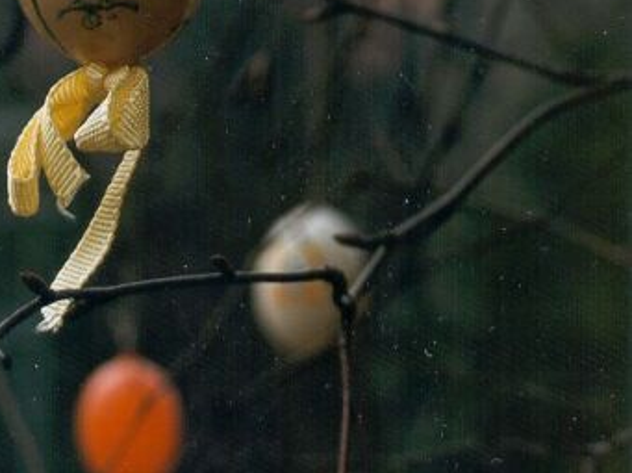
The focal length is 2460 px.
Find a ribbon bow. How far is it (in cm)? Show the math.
Position in the image: (93, 132)
Endpoints: (45, 331), (102, 65)
Size in the image = √((102 - 45)² + (331 - 65)²) = 272 px
True size ≈ 5.5 cm
Depth = focal length × true size / size in the image = 2460 × 5.5 / 272 = 49.7 cm
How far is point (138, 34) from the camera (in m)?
0.50
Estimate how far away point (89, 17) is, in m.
0.50
